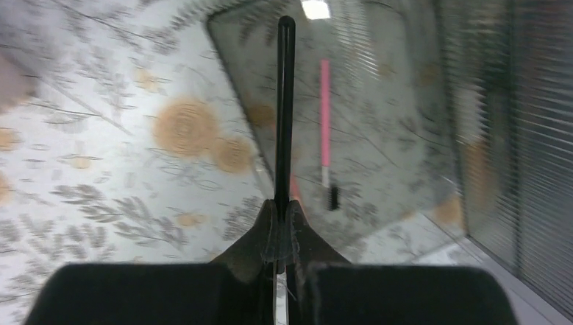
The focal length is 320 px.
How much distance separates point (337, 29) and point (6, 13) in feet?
0.679

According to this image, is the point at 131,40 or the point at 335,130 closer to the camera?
the point at 131,40

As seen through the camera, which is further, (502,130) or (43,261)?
(43,261)

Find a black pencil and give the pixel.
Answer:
(285, 110)

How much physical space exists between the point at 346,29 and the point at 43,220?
0.876 feet

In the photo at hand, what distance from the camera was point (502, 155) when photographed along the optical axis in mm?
191

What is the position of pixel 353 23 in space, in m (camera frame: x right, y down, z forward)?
(0.050, -0.103, 0.236)

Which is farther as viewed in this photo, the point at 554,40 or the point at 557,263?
the point at 557,263

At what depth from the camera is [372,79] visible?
0.847ft

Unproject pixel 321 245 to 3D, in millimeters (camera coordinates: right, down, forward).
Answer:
(10, 23, 88)

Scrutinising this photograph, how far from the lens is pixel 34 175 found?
0.219 metres

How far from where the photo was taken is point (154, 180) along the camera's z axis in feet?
0.799

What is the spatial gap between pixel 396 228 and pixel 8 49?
34.5 cm

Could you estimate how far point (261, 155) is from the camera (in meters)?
0.259

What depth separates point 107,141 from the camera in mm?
224

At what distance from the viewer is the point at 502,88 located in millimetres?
170

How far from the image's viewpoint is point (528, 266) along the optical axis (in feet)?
0.700

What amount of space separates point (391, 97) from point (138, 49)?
197 mm
